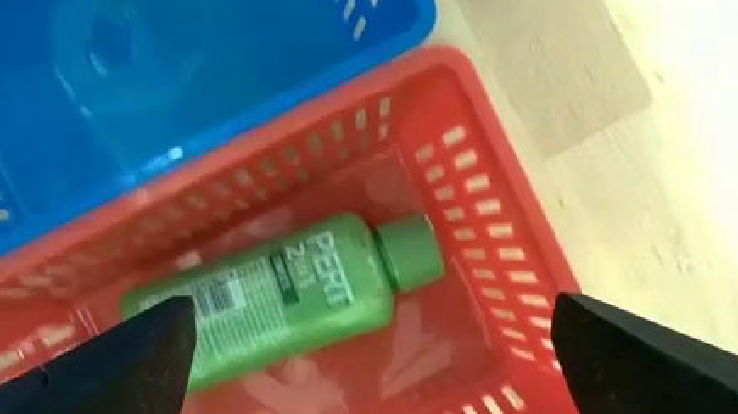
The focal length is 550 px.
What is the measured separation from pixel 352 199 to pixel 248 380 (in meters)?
0.071

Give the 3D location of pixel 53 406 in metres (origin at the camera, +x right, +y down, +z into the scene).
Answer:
(-0.037, 0.023, 0.061)

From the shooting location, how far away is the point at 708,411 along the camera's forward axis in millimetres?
72

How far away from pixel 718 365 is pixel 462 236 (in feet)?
0.340

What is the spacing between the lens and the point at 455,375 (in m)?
0.187

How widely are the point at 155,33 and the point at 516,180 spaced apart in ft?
0.420

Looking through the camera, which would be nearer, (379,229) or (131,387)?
(131,387)

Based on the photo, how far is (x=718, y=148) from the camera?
19.5cm

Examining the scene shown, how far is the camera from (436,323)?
18.7cm

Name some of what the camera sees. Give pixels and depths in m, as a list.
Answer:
- green bottle (287, 296): 0.158 m

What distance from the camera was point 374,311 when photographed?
16.1 cm

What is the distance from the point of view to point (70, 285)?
159mm

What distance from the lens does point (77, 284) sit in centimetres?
16.1

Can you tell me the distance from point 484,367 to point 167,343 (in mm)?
127

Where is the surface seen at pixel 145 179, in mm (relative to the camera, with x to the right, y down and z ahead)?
(-53, -7, 127)

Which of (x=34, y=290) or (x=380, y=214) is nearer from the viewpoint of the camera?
(x=34, y=290)

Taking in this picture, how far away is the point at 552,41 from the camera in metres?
0.193

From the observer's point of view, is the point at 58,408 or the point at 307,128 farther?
the point at 307,128
